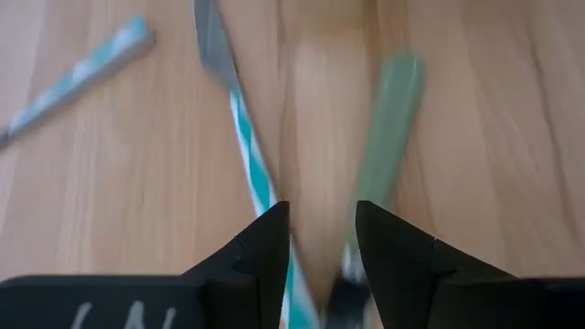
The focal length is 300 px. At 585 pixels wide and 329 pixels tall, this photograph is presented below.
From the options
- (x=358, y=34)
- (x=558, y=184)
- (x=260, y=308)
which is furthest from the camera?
(x=358, y=34)

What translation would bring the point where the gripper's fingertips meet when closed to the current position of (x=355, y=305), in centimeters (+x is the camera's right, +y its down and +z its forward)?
(1.5, 3.7, 1.1)

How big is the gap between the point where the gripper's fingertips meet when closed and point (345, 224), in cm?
2.6

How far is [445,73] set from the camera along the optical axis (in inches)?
5.30

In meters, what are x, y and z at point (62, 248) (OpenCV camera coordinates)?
(-0.134, 0.046, 0.169)

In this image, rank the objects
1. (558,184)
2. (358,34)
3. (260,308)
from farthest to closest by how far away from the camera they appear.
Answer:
(358,34) > (558,184) > (260,308)

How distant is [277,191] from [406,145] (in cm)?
6.3

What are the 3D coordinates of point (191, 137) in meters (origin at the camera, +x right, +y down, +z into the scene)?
(-0.057, -0.017, 0.163)

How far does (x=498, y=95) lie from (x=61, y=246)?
239 mm

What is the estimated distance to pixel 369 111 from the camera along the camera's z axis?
0.459 ft

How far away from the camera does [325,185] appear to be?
138mm

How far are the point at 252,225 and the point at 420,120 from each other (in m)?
0.09

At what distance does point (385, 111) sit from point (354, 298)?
0.273 ft

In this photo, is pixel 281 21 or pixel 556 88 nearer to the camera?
pixel 556 88

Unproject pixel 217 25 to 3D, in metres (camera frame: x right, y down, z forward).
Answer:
(-0.046, -0.084, 0.174)

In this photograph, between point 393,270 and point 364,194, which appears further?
point 364,194

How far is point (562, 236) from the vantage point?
0.362ft

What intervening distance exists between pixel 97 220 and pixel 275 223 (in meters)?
0.14

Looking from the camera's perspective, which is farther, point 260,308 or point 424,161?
point 424,161

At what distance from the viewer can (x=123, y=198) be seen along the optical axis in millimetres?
166

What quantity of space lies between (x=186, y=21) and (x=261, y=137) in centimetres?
9.7

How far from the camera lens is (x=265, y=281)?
0.07 meters

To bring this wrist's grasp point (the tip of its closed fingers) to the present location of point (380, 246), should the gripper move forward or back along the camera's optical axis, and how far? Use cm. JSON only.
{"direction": "back", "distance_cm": 2.6}

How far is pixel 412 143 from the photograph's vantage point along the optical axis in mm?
132

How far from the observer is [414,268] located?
0.07 meters

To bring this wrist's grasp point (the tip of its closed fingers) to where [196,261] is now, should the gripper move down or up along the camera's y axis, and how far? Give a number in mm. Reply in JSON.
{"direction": "down", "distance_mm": 27}

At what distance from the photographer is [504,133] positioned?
123mm
